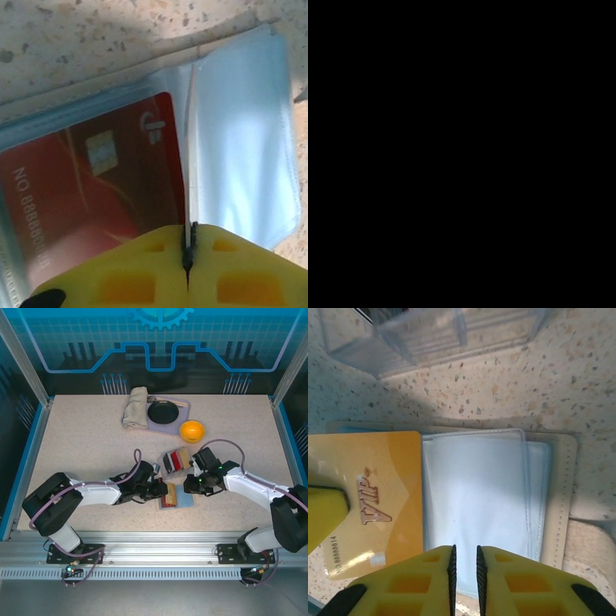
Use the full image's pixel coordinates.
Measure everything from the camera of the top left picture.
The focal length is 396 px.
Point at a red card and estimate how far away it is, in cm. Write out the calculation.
Pixel: (88, 185)
Edge pixels: (5, 223), (179, 159)
Apparent size = sqrt((179 - 5)^2 + (223 - 159)^2) = 185 px
Actual size: about 5.4 cm
Distance = focal length * actual size / apparent size = 396 * 5.4 / 185 = 11.6 cm
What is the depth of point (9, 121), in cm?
9.9
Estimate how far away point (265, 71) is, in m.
0.169
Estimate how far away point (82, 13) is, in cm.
11.0
